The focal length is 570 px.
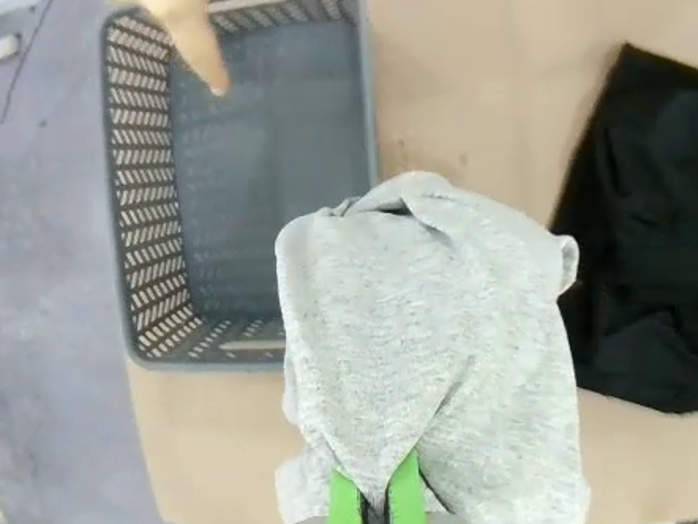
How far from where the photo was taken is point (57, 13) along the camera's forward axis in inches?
56.80

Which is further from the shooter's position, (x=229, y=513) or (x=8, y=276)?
(x=8, y=276)

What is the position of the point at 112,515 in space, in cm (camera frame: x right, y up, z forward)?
(-81.7, -84.7, 170.2)

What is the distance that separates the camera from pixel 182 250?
0.561m

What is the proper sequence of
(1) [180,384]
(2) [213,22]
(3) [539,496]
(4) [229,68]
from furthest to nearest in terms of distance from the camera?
(1) [180,384]
(4) [229,68]
(2) [213,22]
(3) [539,496]

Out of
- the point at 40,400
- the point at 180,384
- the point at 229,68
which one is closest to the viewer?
the point at 229,68

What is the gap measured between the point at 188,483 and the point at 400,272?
56.2cm

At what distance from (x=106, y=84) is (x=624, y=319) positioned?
468 mm

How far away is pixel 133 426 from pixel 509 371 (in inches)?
66.75

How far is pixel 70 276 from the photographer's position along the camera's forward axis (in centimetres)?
156.6

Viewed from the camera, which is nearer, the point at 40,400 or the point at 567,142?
the point at 567,142

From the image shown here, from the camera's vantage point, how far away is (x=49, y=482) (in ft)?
5.648

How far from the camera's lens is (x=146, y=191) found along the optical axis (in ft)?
1.625

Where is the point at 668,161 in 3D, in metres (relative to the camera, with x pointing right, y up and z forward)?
(0.243, 0.081, 0.387)

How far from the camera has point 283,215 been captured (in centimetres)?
54.5

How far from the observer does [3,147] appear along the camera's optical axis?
153.3 centimetres

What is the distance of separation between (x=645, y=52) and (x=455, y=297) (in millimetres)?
416

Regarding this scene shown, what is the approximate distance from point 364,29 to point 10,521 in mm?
2269

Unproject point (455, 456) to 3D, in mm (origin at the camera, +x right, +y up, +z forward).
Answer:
(29, -52, 146)

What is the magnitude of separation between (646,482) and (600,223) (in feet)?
1.042

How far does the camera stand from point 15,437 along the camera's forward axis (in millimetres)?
1713

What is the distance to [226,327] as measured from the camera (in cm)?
54.1

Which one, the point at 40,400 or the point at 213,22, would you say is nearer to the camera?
the point at 213,22
